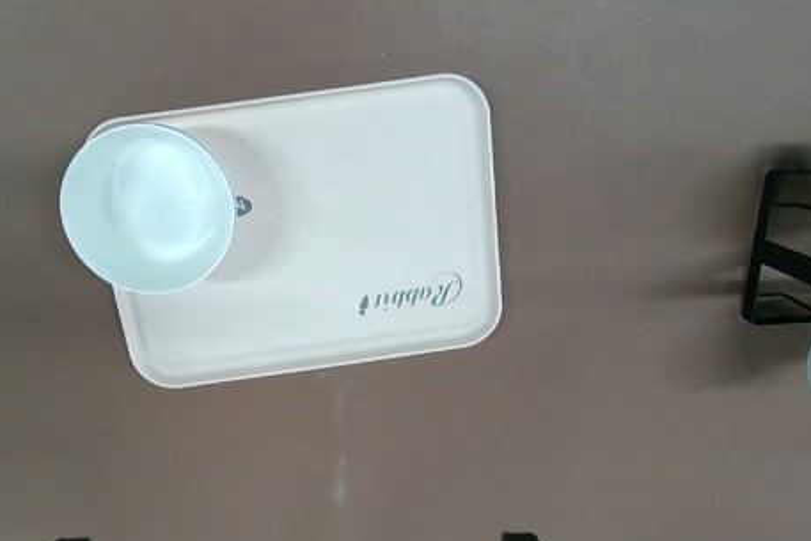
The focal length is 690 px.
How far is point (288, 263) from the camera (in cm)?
55.1
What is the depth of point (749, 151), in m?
0.546
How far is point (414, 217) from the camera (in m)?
0.545
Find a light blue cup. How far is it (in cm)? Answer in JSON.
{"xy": [148, 204], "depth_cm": 51.3}
